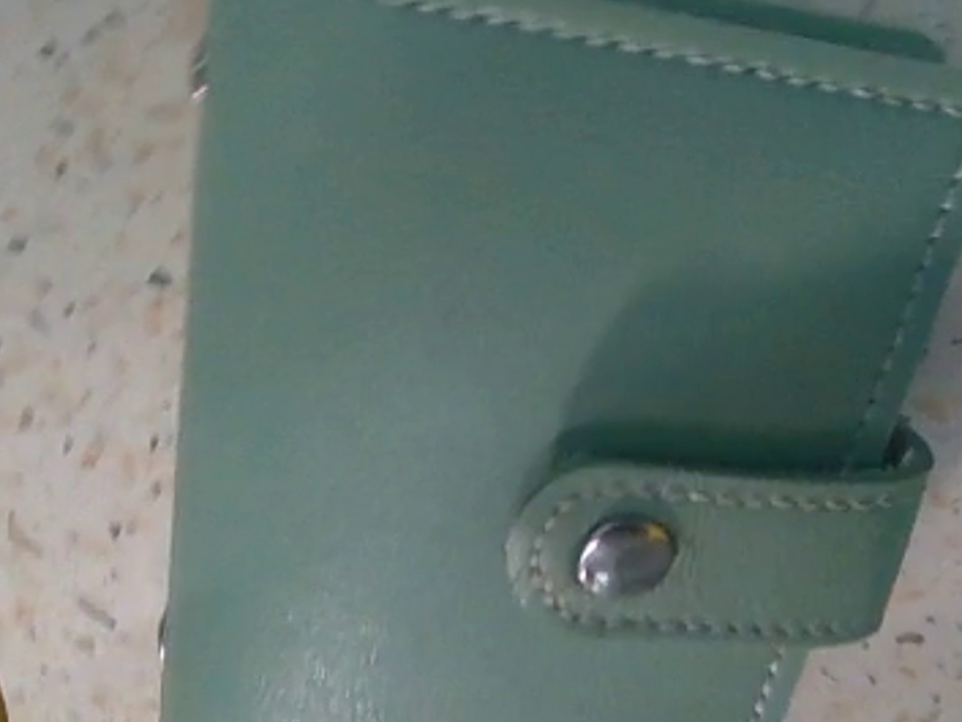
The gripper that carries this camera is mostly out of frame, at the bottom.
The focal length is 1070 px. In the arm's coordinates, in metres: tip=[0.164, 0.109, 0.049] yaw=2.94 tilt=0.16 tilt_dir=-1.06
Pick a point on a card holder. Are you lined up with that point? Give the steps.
Card holder: at (538, 475)
Spot straight below the gripper: (546, 573)
Error right in the image ≈ -0.001 m
Error up in the image ≈ 0.010 m
Image right, in the arm's axes = (cos(yaw), sin(yaw)) = (cos(2.94), sin(2.94)) = (-0.980, 0.200)
Image up, in the arm's axes = (-sin(yaw), cos(yaw)) = (-0.200, -0.980)
Move = error right × image right + error up × image up = -0.001 × (-0.980, 0.200) + 0.010 × (-0.200, -0.980) = (-0.001, -0.010) m
New position = tip + move = (0.164, 0.109) + (-0.001, -0.010) = (0.163, 0.099) m
Distance to move = √((-0.001)² + (-0.010)²) = 0.010 m
Lined up (within 0.02 m)? 0.010 < 0.02, so yes
